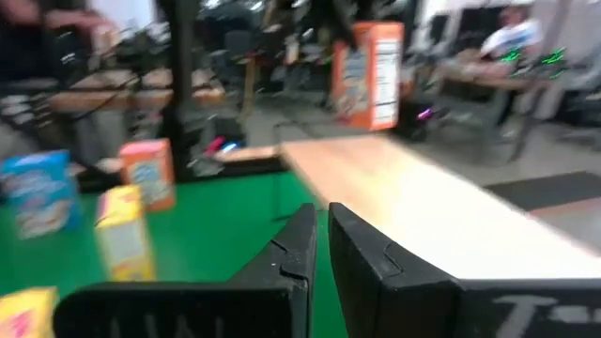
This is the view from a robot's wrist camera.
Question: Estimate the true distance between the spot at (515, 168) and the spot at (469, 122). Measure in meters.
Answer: approx. 0.782 meters

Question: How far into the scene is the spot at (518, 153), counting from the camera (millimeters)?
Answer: approx. 3315 millimeters

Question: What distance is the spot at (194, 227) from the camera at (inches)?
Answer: approx. 20.9 inches

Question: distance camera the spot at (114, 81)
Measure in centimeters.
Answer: approx. 165.6 centimeters

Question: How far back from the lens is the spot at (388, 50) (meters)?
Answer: approx. 0.348 meters

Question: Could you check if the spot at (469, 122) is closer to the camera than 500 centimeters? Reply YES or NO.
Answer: YES

